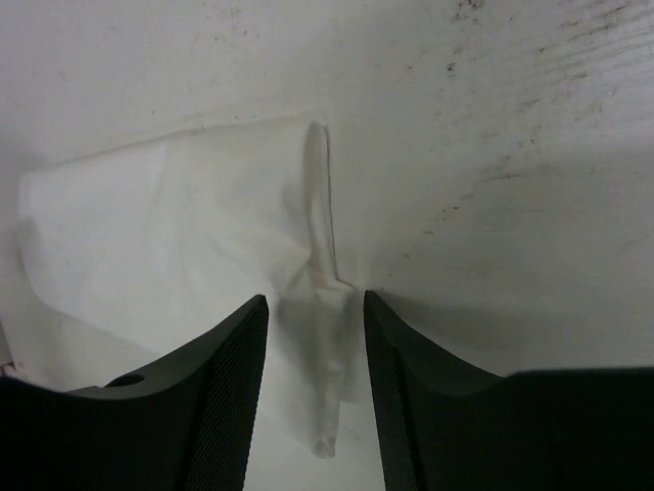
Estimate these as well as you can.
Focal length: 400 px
camera-to-spot at pixel [626, 101] distance - 3.6 inches
the spot at pixel [570, 305] ↔ the spot at pixel [426, 216] distance - 1.9 inches
depth order the spot at pixel [300, 222] vs the spot at pixel [570, 305] - farther - the spot at pixel [300, 222]
